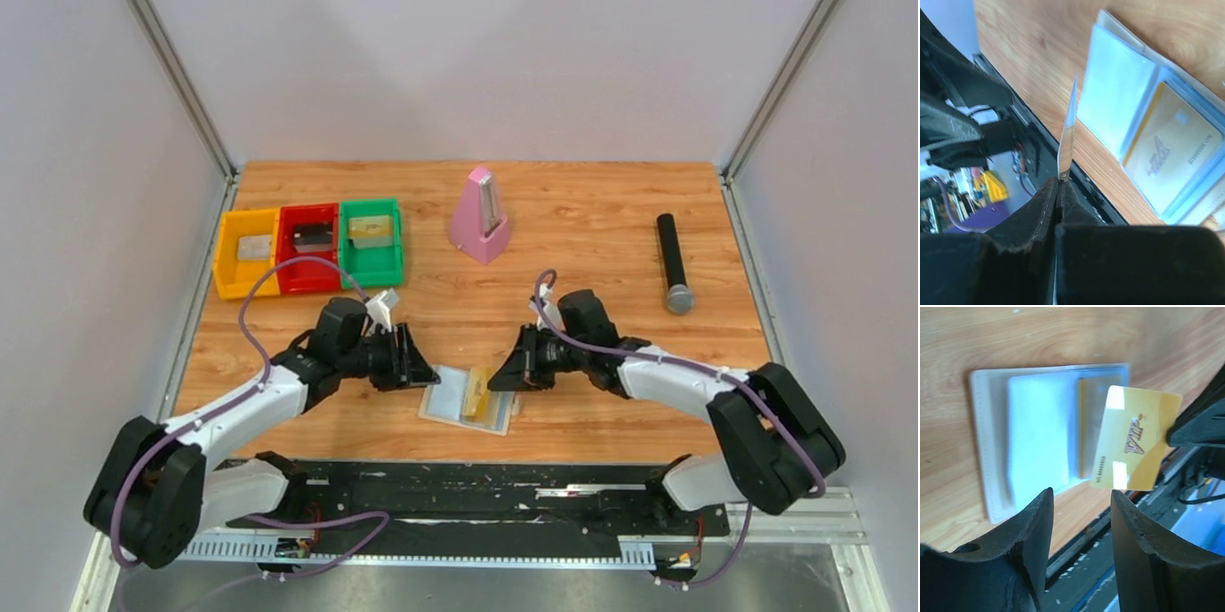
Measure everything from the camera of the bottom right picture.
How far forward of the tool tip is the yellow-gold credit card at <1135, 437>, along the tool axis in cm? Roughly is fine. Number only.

6

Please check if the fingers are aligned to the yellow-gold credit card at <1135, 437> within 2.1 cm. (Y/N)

N

